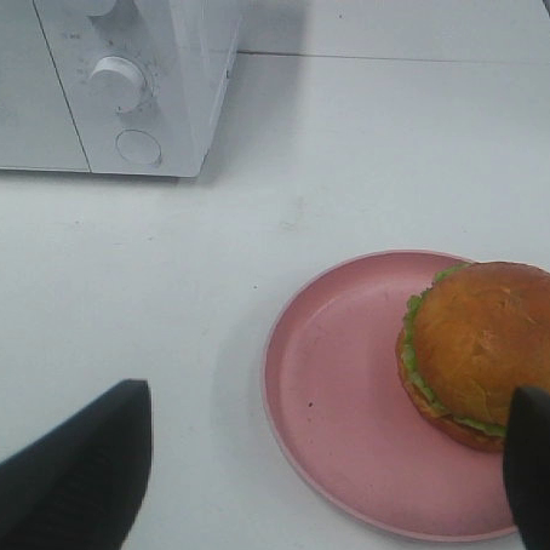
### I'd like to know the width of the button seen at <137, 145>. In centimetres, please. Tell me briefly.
3.6 cm wide.

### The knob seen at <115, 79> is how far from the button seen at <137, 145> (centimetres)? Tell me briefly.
Estimated: 6.9 cm.

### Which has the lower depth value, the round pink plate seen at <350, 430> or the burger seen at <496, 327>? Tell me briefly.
The burger is the nearer one.

